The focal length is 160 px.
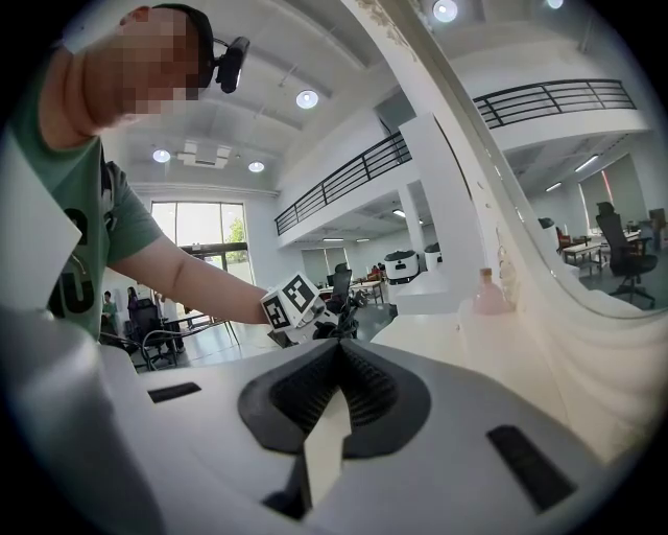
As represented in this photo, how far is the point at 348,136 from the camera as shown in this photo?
3.565 m

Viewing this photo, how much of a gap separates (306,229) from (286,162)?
3.014m

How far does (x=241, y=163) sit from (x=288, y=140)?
212.3 cm

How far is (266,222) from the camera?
613.4 cm

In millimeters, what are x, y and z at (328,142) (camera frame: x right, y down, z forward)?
(-232, -3597, 4000)

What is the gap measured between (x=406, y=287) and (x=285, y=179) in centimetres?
618.4

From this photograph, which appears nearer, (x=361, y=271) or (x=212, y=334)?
(x=212, y=334)

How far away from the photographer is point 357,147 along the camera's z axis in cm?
347.9

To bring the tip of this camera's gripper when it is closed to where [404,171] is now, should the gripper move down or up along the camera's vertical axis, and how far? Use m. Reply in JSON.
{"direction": "up", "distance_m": 1.865}

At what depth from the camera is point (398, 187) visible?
2808 mm

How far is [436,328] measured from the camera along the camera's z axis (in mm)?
478

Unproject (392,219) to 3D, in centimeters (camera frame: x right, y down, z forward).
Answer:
(193.9, -150.8, 510.8)

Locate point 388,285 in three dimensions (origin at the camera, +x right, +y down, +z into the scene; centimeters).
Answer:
(87.7, 36.0, 254.0)

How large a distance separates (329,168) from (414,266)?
144.69 inches

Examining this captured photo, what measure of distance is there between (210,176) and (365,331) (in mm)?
7001

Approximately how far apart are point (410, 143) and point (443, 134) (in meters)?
0.219

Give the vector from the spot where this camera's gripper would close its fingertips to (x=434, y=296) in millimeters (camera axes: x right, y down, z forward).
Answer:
(634, 151, 793)

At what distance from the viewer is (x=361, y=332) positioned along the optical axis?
2.342m

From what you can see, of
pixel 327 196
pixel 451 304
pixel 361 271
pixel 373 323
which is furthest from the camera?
pixel 361 271

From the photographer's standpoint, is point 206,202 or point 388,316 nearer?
point 388,316

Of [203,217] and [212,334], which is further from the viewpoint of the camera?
[203,217]

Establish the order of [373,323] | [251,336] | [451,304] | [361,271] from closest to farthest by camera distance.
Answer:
[451,304] → [373,323] → [251,336] → [361,271]

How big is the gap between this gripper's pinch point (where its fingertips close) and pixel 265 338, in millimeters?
3425

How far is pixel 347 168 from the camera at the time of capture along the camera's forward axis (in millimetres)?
3829

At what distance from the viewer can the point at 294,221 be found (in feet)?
18.564

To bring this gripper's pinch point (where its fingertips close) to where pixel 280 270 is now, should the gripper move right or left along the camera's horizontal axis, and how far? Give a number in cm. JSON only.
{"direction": "left", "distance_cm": 231.6}

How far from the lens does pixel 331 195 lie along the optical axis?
4.193 m
